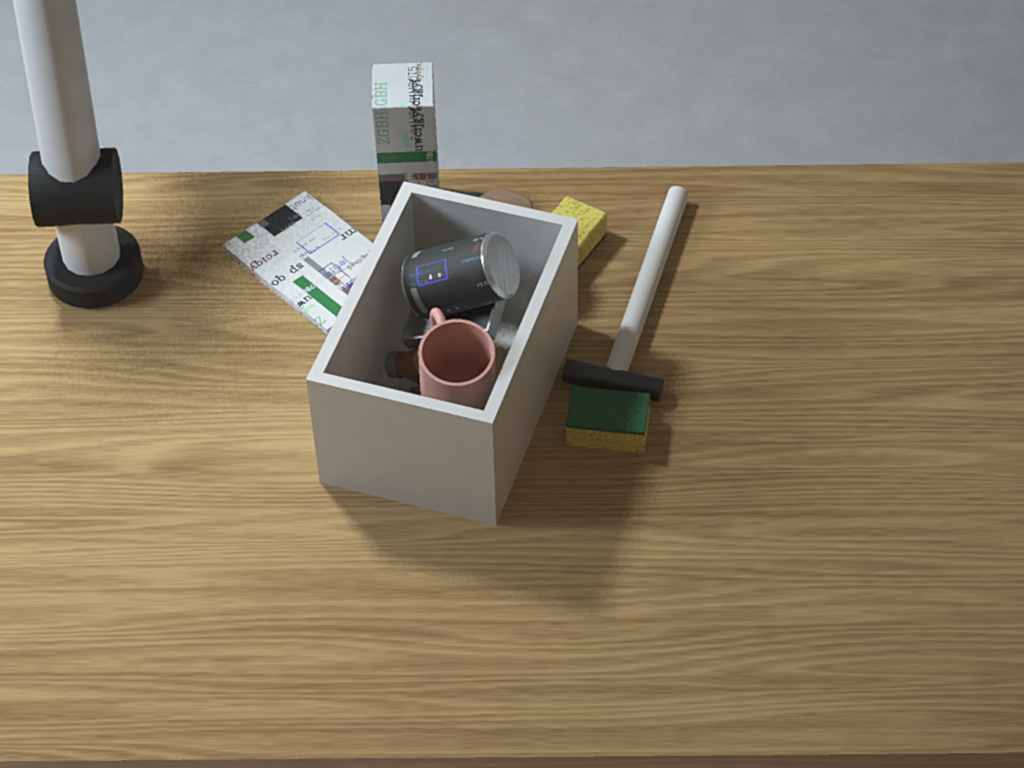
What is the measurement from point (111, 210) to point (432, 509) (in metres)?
0.493

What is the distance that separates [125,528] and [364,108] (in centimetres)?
147.2

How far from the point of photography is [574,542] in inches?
95.24

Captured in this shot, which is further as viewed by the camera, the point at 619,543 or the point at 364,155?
the point at 364,155

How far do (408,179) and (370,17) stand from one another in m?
1.330

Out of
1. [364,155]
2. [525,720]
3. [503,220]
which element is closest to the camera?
[525,720]

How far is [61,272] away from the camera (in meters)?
2.638

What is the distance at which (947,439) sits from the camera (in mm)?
2501

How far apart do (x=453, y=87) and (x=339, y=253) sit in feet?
3.845

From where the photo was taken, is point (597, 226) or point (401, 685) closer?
point (401, 685)

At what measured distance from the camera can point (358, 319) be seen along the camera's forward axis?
7.988 ft

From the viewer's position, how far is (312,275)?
8.733 feet

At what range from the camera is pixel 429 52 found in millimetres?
3859

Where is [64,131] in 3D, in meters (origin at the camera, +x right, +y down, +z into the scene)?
(-0.485, -0.273, 2.490)

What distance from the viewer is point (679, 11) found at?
12.849 ft

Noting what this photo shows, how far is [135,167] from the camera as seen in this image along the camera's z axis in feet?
12.108

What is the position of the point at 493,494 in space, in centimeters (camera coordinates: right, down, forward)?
(-1.9, 11.5, 239.5)
